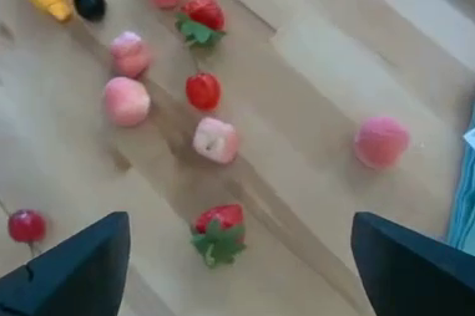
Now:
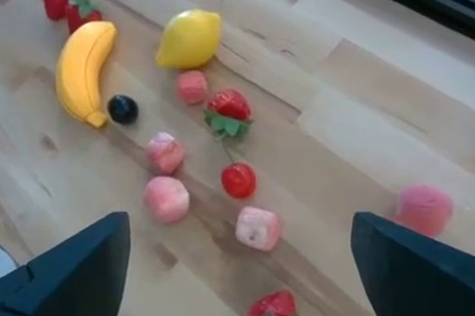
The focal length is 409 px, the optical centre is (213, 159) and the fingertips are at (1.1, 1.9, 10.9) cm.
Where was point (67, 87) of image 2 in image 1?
out of view
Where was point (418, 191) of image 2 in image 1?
[378, 123]
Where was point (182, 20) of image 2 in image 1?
out of view
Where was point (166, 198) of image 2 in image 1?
[126, 101]
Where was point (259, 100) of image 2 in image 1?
[235, 12]
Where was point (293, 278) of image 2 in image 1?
[243, 191]
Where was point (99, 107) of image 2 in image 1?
out of view
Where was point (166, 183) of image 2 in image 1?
[127, 85]
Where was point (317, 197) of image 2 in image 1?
[279, 117]
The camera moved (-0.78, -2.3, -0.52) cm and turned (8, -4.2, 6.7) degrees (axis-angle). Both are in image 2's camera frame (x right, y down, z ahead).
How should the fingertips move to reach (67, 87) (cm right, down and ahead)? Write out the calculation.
In image 1: out of view, so can't triangulate
Depth ≈ 32.7 cm
Right of the camera = (x − centre x) × depth / focal length = (67 − 213) × 32.7 / 409 = -11.7 cm
Down from the camera = (y − centre y) × depth / focal length = (87 − 159) × 32.7 / 409 = -5.8 cm
Offset = (right, down, depth) − fingertips = (-11.7, -5.8, 32.7) − (1.1, 1.9, 10.9) = (-12.8, -7.7, 21.8) cm
Would closing now pinch that exact spot? no
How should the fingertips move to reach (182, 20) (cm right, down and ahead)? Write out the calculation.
In image 1: out of view, so can't triangulate
Depth ≈ 31.9 cm
Right of the camera = (x − centre x) × depth / focal length = (182 − 213) × 31.9 / 409 = -2.4 cm
Down from the camera = (y − centre y) × depth / focal length = (20 − 159) × 31.9 / 409 = -10.8 cm
Offset = (right, down, depth) − fingertips = (-2.4, -10.8, 31.9) − (1.1, 1.9, 10.9) = (-3.5, -12.7, 21.0) cm
Would closing now pinch that exact spot? no
